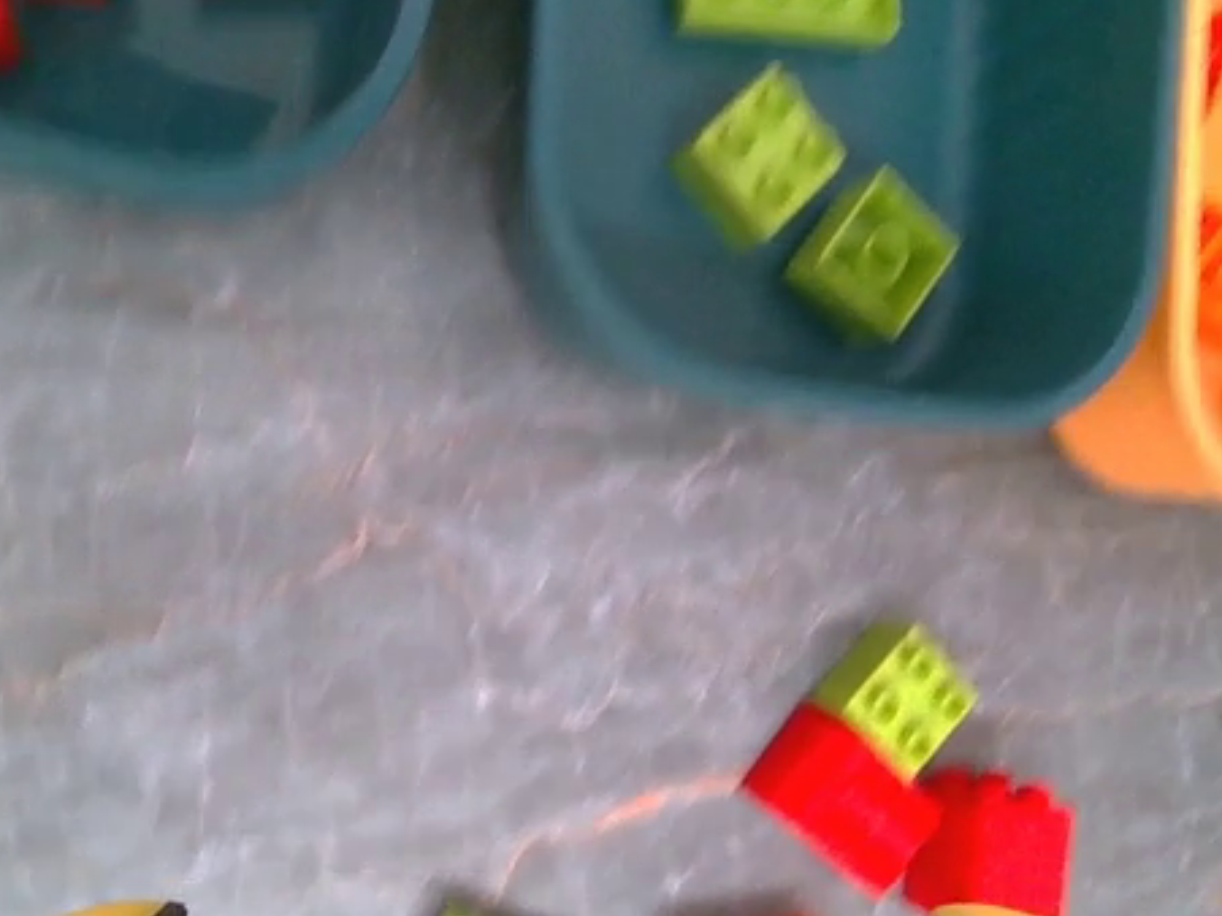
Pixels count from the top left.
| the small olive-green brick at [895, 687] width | 3.6 cm |
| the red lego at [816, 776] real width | 3.0 cm |
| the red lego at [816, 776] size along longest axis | 5.0 cm |
